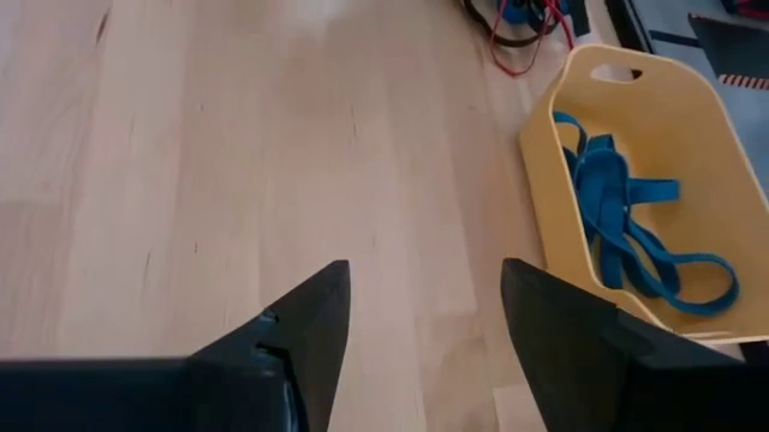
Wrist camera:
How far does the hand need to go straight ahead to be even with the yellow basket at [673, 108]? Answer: ~231 millimeters
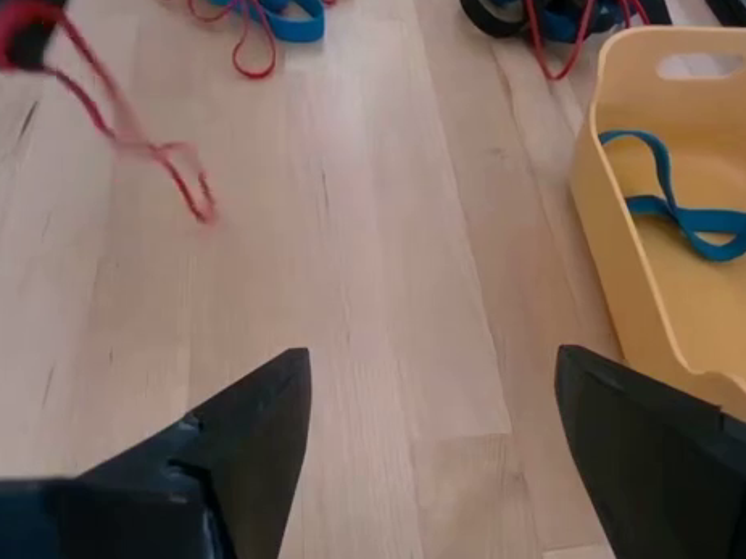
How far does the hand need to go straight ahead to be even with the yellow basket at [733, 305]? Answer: ~155 millimeters
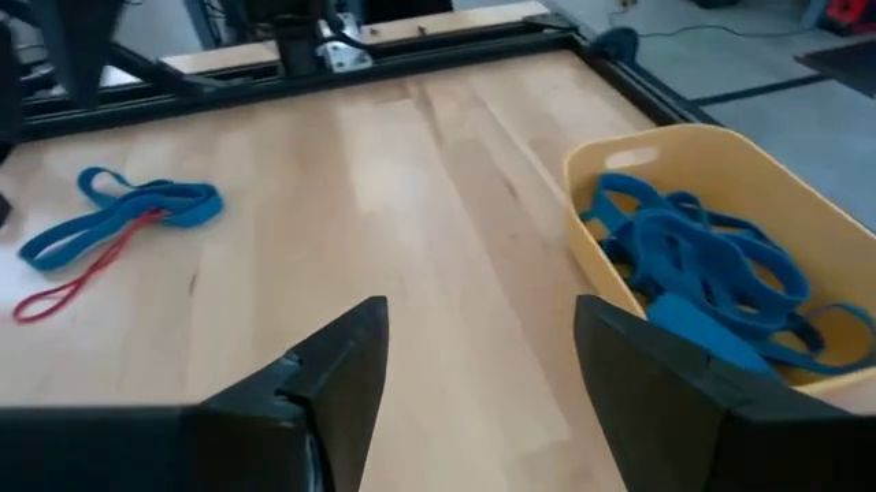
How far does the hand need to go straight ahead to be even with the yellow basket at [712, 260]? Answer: ~170 millimeters
